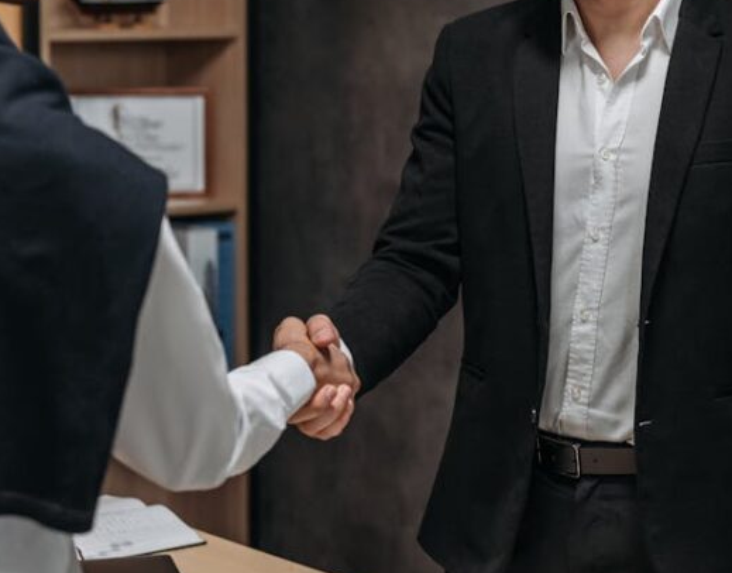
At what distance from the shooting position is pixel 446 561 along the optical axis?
2.30 m

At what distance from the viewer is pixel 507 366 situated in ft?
7.49

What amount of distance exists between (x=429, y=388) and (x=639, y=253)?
1.62 m

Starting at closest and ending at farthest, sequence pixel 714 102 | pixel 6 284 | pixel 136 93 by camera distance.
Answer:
pixel 6 284 → pixel 714 102 → pixel 136 93

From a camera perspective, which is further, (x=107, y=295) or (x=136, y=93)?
(x=136, y=93)

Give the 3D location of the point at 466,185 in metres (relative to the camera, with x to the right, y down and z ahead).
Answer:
(0.14, -0.14, 2.35)

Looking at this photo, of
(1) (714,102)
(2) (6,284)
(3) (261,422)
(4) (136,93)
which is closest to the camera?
(2) (6,284)

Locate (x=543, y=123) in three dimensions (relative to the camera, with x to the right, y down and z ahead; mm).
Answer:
(243, -223, 2279)

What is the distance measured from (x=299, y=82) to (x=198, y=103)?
261 mm

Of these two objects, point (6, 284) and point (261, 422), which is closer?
point (6, 284)

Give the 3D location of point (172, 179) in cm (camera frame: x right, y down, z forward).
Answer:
(-47, -26, 406)

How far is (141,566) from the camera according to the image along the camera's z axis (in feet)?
7.40

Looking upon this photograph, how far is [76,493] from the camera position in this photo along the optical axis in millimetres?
1314

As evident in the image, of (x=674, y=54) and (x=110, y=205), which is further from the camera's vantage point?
(x=674, y=54)

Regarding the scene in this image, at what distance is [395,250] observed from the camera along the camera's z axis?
243cm

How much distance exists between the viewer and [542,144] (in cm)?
227

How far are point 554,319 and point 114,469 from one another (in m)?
2.02

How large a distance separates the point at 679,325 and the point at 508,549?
0.37 meters

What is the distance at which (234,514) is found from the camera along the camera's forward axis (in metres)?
4.28

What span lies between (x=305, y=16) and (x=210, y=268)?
26.0 inches

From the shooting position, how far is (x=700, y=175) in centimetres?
218

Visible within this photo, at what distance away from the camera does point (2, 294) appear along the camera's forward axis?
128cm

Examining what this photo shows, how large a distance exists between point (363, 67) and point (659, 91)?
1.73 m
